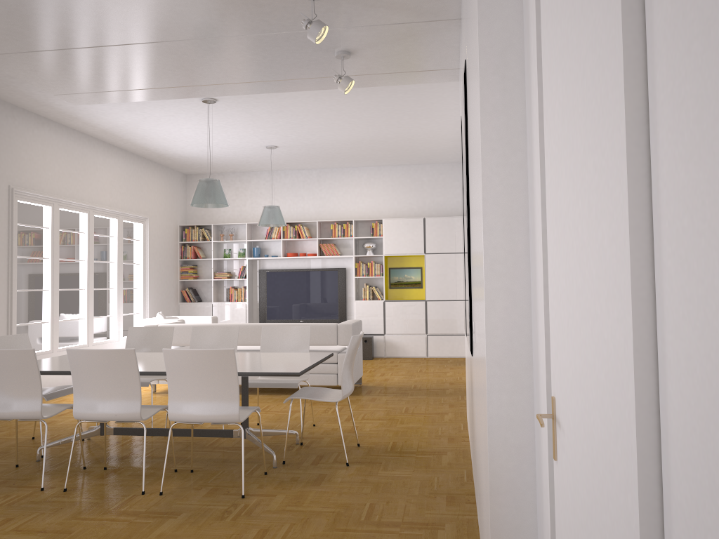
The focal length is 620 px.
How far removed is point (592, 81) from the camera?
1105 millimetres

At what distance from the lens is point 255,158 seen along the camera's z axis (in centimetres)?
1069

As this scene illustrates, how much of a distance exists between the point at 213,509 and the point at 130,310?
275 inches

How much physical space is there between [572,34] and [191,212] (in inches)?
452

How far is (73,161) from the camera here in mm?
8508

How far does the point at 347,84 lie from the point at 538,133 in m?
3.83

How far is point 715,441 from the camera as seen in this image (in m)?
0.67

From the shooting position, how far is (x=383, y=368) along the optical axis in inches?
382

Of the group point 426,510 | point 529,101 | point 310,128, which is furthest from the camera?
point 310,128

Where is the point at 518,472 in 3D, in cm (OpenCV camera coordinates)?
(56, 76, 220)

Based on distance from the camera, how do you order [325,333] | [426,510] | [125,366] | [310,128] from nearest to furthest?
[426,510] < [125,366] < [325,333] < [310,128]

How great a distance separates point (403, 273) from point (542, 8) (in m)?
9.75

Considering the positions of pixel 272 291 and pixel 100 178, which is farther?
pixel 272 291

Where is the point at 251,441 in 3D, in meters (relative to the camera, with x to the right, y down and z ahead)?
(-0.83, 1.41, 4.77)

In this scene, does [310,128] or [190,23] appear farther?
[310,128]

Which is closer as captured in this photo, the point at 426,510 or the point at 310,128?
the point at 426,510

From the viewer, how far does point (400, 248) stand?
11.1 meters

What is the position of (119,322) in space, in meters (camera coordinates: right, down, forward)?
(-3.70, 1.02, 9.61)

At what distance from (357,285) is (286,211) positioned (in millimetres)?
1975

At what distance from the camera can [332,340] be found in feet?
24.1

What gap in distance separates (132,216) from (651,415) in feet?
33.0

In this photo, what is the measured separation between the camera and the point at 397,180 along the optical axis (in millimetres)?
11541

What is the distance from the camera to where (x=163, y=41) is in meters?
5.11
